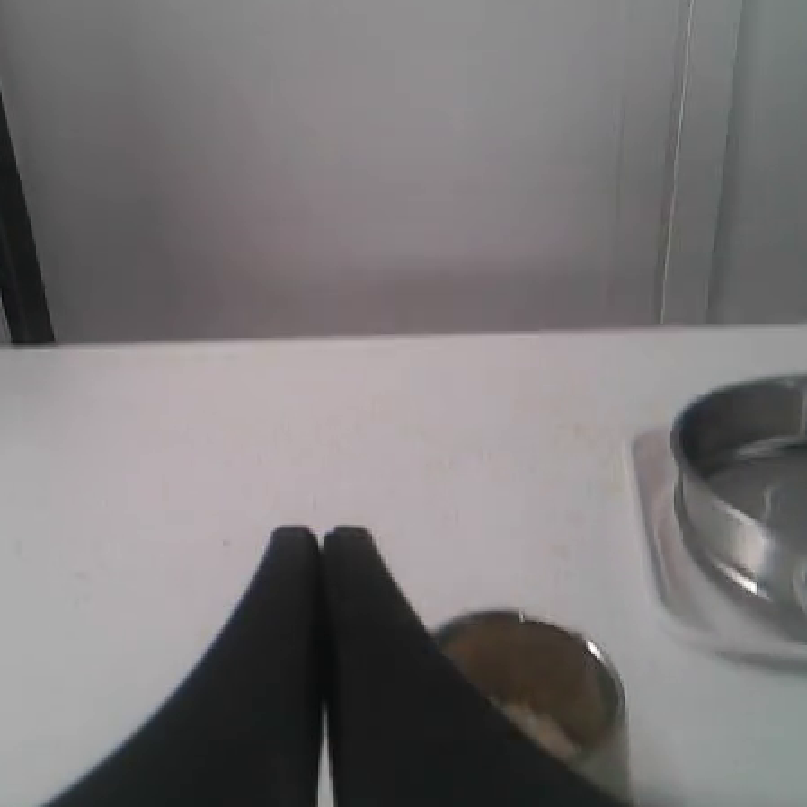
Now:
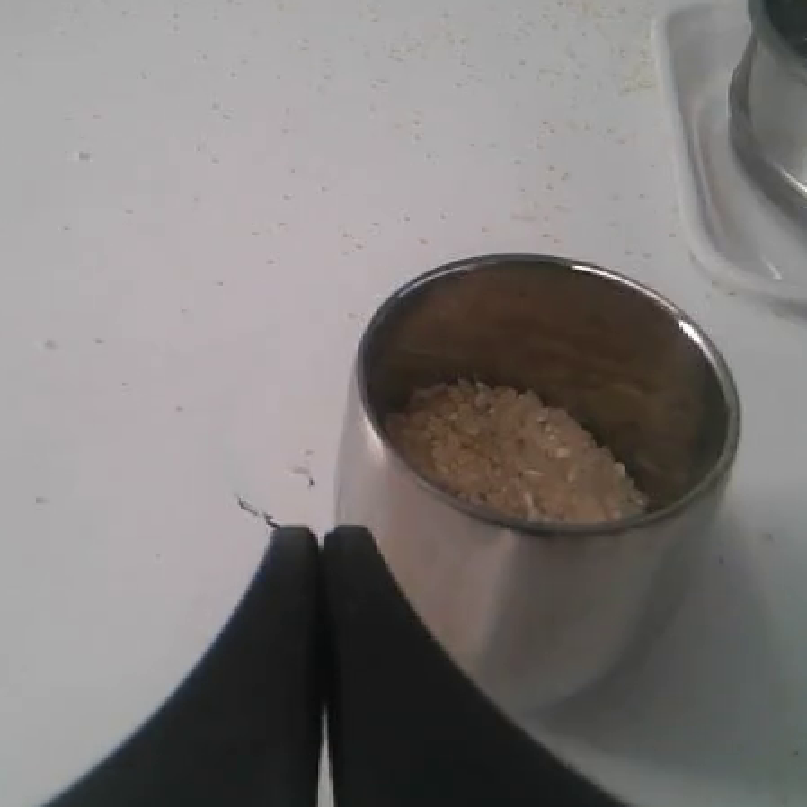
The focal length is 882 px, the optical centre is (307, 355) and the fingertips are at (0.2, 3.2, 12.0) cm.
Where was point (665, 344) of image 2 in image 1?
[588, 658]
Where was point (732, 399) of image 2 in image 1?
[619, 690]
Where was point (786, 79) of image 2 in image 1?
[698, 492]
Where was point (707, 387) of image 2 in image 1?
[609, 682]
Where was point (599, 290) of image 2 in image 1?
[543, 633]
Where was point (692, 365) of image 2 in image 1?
[597, 672]
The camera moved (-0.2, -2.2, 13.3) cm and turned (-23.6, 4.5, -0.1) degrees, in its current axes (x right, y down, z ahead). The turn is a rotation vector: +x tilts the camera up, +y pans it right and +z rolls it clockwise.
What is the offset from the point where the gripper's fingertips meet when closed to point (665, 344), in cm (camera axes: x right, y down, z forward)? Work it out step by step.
In image 1: (588, 658)
Lens distortion: small
Corrected for the turn = (588, 658) rotated by (23.6, -4.5, 0.1) degrees = (500, 281)
Disparity in x = 500 - 665 = -165 px
Pixels from centre = 500 - 307 = 193 px
Depth = (focal length * move right - pixels from centre * move ahead) / disparity = (882 * (-0.2) - 193 * 13.3) / (-165) = (-176.4 - 2566.9) / (-165) = -2743.3 / (-165) = 16.6 cm
Right of the camera = (x - centre x) * depth / focal length = (665 - 307) * 16.6 / 882 = 6.7 cm
Down from the camera = (y - centre y) * depth / focal length = (344 - 355) * 16.6 / 882 = -0.2 cm
Offset = (right, down, depth) - fingertips = (6.7, -0.2, 16.6) - (0.2, 3.2, 12.0) = (6.5, -3.4, 4.6) cm
If I closed now, would that point be between the fingertips? no
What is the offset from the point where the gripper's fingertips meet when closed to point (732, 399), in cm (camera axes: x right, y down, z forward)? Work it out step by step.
In image 1: (619, 690)
Lens distortion: small
Corrected for the turn = (619, 690) rotated by (23.6, -4.5, 0.1) degrees = (525, 309)
Disparity in x = 525 - 732 = -207 px
Pixels from centre = 525 - 307 = 218 px
Depth = (focal length * move right - pixels from centre * move ahead) / disparity = (882 * (-0.2) - 218 * 13.3) / (-207) = (-176.4 - 2899.4) / (-207) = -3075.8 / (-207) = 14.9 cm
Right of the camera = (x - centre x) * depth / focal length = (732 - 307) * 14.9 / 882 = 7.2 cm
Down from the camera = (y - centre y) * depth / focal length = (399 - 355) * 14.9 / 882 = 0.7 cm
Offset = (right, down, depth) - fingertips = (7.2, 0.7, 14.9) - (0.2, 3.2, 12.0) = (7.0, -2.5, 2.9) cm
If I closed now, would that point be between the fingertips? no
